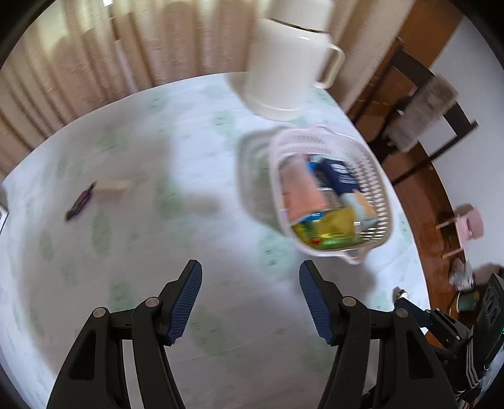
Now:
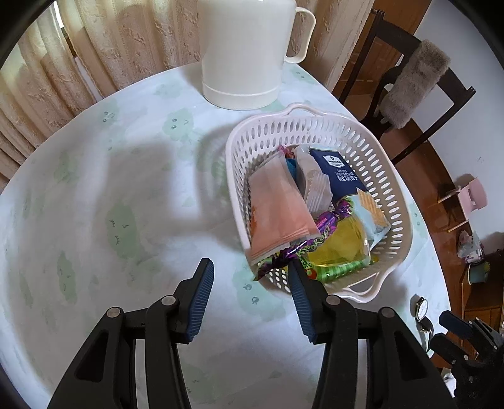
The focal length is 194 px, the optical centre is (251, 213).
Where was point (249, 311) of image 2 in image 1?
[267, 271]
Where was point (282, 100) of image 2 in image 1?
[306, 117]
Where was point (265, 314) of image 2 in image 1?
[278, 276]
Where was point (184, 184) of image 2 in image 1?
[226, 170]
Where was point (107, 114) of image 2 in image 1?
[155, 101]
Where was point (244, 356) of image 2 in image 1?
[257, 310]
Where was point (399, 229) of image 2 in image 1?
[384, 223]
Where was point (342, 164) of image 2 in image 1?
[345, 171]
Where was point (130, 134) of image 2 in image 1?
[180, 122]
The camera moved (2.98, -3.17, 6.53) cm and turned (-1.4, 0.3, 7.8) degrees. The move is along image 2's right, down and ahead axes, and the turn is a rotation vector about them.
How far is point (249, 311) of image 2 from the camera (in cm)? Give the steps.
In image 1: (267, 271)
Lens distortion: too large to triangulate
Depth ≈ 17.4 cm
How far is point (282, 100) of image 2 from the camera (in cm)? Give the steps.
In image 1: (306, 117)
Lens distortion: too large to triangulate
Depth ≈ 27.0 cm
